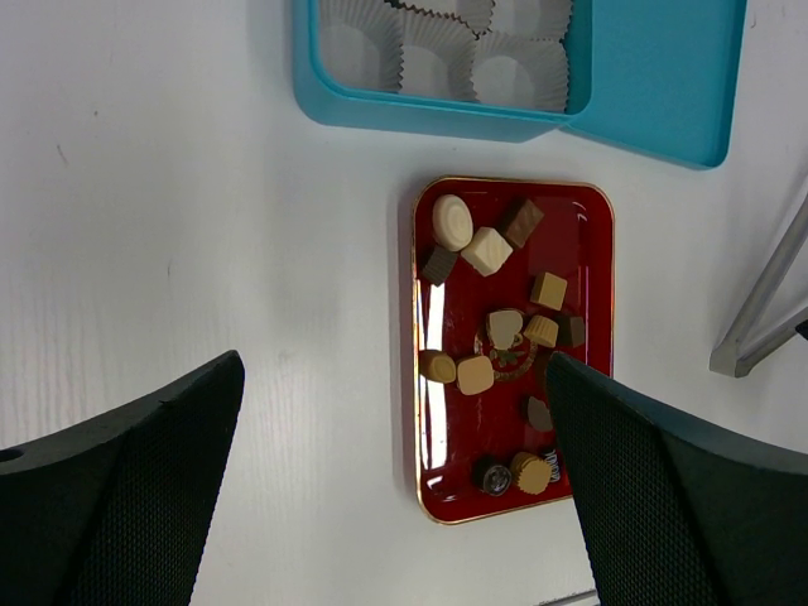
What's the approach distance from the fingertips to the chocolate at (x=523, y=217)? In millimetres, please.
About 190 mm, forward only.

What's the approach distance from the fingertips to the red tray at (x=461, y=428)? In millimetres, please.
About 80 mm, forward only.

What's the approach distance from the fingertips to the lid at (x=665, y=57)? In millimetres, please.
About 337 mm, forward only.

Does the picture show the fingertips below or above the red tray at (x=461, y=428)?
The fingertips appear above the red tray at (x=461, y=428) in the picture.

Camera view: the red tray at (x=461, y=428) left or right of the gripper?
I'm going with right.

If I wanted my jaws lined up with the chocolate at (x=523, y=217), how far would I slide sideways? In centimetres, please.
Close to 8.9 cm to the right.

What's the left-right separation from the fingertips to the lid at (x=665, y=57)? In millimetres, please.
It's 224 mm to the right.

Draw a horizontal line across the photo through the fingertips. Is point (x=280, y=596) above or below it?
In the photo, point (x=280, y=596) is below the fingertips.

